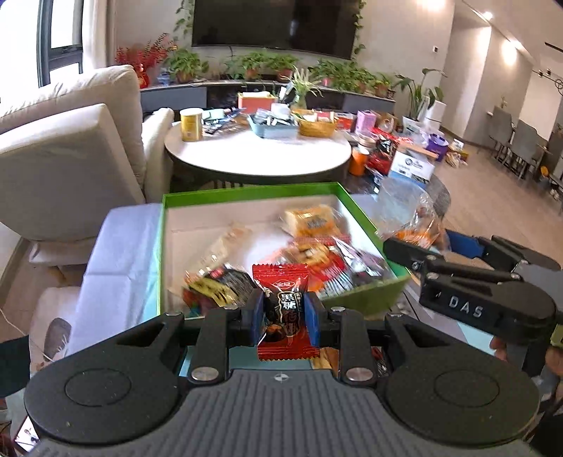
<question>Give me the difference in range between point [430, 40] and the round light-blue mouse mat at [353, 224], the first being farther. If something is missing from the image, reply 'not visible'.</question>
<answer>not visible</answer>
<question>how far is it the green box at [359, 299] to point [171, 328]
If something is missing from the image, reply 'not visible'.</question>
<answer>0.220 metres</answer>
<question>How far away does point [159, 259] sit from the point where this was shot?</question>
<answer>0.253 metres</answer>
<question>At which pixel can you see a red candy packet, and how far away, in metres? If something is missing from the image, reply 'not visible'.</question>
<answer>[282, 309], 0.141 metres</answer>
